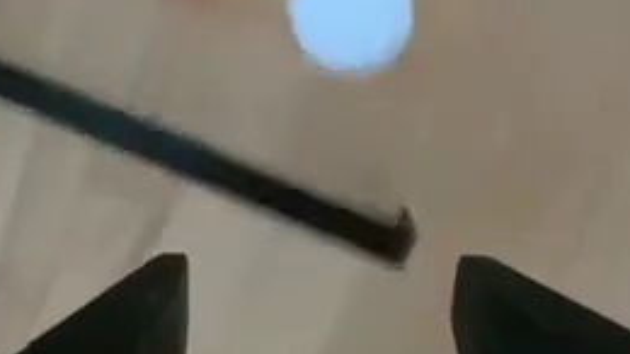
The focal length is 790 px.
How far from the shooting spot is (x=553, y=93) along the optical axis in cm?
37.7

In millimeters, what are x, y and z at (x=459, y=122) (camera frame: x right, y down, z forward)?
(67, -26, 378)

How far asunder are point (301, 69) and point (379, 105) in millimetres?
41

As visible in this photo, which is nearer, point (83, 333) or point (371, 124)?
point (83, 333)

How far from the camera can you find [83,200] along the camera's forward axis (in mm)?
379

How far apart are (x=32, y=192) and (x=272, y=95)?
12.8 cm

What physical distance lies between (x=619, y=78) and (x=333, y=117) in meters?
0.134

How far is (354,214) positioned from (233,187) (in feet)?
0.195

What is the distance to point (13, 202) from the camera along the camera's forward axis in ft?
1.242

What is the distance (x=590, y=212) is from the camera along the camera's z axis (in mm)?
382

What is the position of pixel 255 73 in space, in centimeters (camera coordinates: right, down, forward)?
(-2.9, -4.9, 37.4)

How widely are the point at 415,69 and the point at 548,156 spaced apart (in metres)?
0.075

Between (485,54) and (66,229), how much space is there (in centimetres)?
21.9

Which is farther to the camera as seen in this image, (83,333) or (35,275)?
(35,275)

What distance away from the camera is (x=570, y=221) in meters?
0.382

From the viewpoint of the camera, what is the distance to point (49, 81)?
0.373 metres

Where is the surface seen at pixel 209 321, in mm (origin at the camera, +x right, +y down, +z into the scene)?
(-53, 71, 383)

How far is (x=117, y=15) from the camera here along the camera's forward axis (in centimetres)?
37.1

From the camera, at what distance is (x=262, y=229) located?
380mm

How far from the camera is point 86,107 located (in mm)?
374

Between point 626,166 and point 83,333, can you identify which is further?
point 626,166
